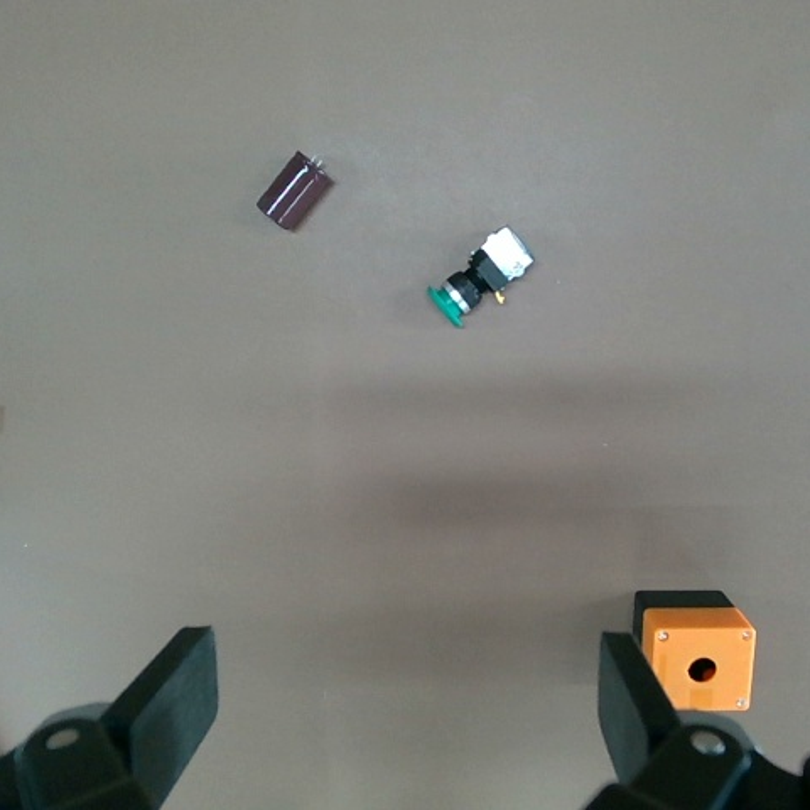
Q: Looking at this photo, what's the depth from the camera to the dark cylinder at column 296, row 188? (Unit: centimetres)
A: 47.5cm.
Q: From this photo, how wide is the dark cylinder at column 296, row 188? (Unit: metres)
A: 0.032m.
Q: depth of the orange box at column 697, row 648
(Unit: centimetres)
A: 49.6cm.
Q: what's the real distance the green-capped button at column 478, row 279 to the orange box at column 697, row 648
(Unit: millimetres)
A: 326mm.
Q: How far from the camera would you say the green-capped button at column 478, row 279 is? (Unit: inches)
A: 19.1in.
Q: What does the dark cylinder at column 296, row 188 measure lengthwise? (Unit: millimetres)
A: 54mm.
